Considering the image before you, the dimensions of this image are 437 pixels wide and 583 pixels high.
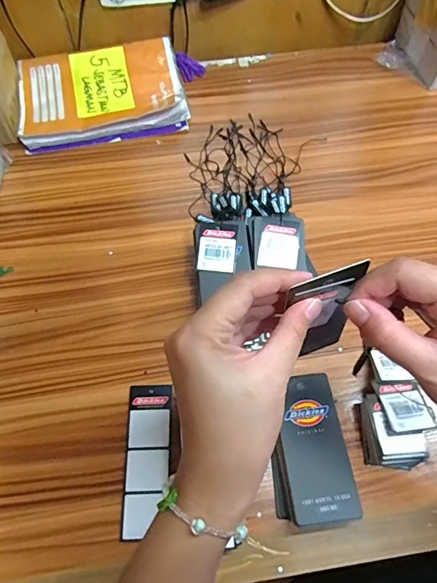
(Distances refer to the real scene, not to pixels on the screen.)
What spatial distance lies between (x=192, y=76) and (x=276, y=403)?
20.06 inches

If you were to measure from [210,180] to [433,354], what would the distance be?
34.6 cm

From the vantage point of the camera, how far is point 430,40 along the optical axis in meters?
0.543

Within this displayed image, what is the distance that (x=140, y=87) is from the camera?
54.3 cm

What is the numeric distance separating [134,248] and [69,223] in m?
0.081

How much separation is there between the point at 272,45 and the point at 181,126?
0.702 ft

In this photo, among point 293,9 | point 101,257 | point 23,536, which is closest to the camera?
point 23,536

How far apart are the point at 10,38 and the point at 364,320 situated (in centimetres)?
56.7

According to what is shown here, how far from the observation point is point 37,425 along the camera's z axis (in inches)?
14.29

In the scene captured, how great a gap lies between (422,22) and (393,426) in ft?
1.711

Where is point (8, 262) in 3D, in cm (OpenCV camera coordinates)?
(-21.7, -3.0, 43.6)

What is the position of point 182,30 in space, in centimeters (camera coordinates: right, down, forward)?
(-4.8, -35.1, 56.7)

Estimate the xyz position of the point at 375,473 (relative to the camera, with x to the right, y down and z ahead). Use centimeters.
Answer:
(12.9, 15.0, 34.6)

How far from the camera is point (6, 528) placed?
330 mm

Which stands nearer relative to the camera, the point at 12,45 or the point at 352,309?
the point at 352,309

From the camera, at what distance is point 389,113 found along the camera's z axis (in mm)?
542

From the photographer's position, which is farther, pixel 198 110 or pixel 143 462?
pixel 198 110

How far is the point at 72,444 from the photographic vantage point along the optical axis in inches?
14.07

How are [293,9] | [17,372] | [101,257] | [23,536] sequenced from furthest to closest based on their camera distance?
[293,9] → [101,257] → [17,372] → [23,536]

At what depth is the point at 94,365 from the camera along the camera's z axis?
1.274ft

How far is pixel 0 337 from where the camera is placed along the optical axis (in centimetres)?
40.1

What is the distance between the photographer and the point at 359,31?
0.612 meters

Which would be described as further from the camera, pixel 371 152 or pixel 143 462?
pixel 371 152
